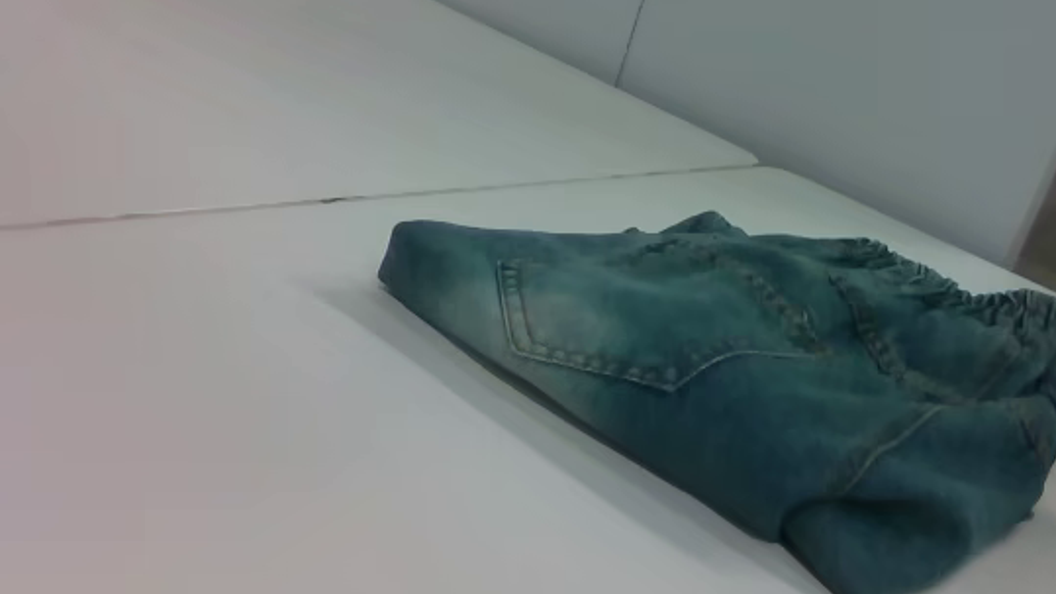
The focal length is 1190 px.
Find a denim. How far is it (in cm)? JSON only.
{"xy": [864, 410], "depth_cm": 45.8}
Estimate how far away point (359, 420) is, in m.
0.420
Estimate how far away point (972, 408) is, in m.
0.496
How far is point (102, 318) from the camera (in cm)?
43.3
